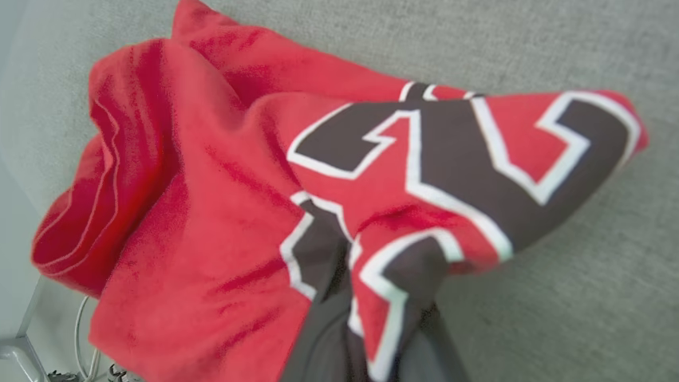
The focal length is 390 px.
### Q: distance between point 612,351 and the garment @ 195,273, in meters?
0.141 m

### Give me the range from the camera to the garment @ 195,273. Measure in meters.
0.149 m

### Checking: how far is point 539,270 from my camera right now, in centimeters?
11.5 cm

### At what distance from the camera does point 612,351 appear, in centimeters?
10.1 cm

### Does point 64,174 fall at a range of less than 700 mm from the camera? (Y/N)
Y

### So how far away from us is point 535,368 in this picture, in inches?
4.4 in

